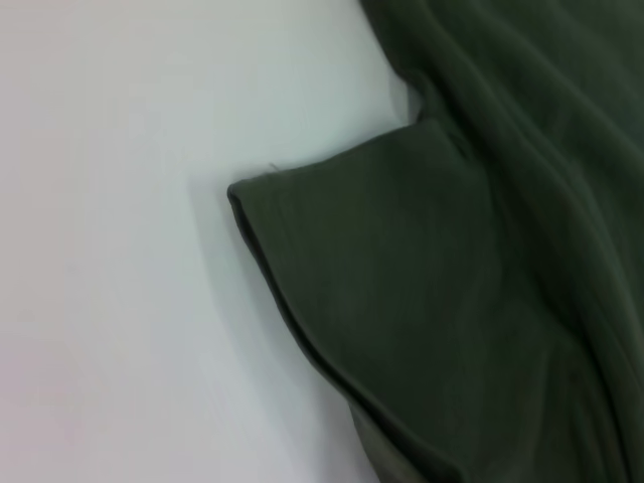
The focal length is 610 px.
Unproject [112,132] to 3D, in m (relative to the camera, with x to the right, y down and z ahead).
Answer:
(-0.061, -0.034, 0.186)

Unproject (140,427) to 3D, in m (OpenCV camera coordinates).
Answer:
(-0.048, 0.050, 0.171)

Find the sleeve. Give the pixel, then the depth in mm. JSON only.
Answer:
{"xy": [403, 303], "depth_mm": 206}

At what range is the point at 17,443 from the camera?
160mm

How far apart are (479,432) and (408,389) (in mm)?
29

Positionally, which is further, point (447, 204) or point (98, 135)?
point (447, 204)

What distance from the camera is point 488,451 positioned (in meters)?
0.203

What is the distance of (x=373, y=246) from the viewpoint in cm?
20.7

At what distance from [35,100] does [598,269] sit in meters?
0.189

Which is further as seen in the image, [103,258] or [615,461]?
[615,461]

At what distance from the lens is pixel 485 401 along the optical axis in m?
0.207

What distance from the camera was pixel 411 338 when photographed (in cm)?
20.5

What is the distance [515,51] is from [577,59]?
0.129 ft

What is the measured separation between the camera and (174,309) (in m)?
0.181

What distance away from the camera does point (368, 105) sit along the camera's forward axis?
22.1 cm

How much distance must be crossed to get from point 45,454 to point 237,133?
109mm

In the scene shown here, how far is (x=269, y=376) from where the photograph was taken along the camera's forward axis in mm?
187

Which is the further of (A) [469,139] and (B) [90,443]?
(A) [469,139]
